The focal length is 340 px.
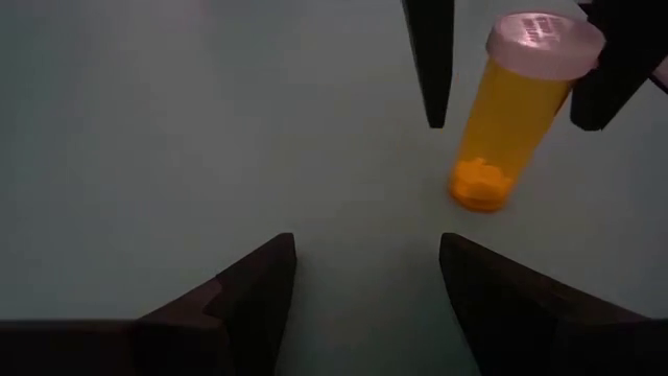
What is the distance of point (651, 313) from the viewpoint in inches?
3.89

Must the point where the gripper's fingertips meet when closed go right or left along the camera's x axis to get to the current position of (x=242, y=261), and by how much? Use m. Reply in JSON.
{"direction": "left", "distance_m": 0.033}

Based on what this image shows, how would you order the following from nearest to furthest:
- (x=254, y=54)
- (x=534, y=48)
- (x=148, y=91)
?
(x=534, y=48), (x=148, y=91), (x=254, y=54)

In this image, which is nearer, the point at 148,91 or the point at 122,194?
the point at 122,194

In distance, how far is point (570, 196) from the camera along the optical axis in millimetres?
130

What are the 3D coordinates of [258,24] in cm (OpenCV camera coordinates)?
(-5.5, -11.6, 23.5)

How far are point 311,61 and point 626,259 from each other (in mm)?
175

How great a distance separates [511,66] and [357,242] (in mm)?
69

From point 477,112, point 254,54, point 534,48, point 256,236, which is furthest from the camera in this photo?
point 254,54

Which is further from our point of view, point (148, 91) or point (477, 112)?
point (148, 91)

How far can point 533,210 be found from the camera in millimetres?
125

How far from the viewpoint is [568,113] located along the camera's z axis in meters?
0.16

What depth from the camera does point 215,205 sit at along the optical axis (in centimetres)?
12.8

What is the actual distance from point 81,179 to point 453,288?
0.15 metres

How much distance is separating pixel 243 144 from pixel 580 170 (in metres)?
0.14

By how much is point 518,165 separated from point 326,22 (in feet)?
0.60

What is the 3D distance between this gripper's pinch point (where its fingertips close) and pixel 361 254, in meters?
0.005

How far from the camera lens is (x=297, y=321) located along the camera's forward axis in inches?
3.90

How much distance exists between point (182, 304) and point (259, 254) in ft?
0.09

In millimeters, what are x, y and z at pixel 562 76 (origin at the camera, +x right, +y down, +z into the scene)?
(53, -27, 79)

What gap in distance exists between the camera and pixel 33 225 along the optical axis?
0.12 m

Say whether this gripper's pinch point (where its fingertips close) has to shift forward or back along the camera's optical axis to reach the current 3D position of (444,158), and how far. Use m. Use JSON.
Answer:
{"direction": "forward", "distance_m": 0.035}

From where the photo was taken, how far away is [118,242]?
0.12m

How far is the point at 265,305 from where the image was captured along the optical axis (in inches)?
3.07

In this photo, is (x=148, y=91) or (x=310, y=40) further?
(x=310, y=40)

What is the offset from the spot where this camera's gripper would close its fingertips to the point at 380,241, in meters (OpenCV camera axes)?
(0.005, -0.002, 0.008)

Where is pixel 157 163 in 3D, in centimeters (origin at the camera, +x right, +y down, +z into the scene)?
(-7.7, -1.2, 14.4)
